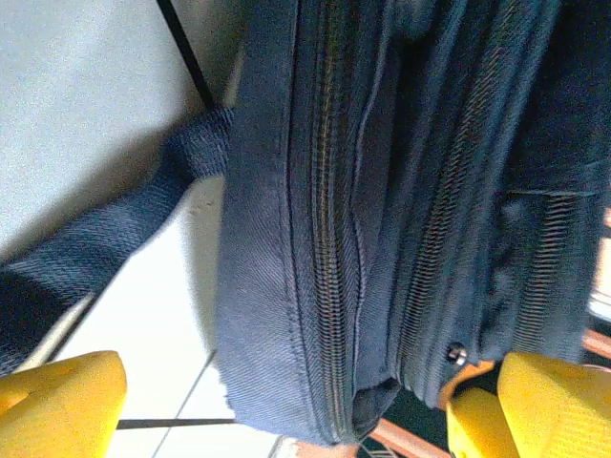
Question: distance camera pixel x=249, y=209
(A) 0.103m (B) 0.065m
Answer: A

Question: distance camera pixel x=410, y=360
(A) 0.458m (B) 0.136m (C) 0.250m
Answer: B

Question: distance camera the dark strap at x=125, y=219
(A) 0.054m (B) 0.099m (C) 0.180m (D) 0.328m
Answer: B

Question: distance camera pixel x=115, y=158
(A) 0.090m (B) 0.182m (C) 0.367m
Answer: A

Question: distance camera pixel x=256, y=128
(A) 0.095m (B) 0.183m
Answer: A

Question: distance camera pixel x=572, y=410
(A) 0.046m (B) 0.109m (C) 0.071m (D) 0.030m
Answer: C

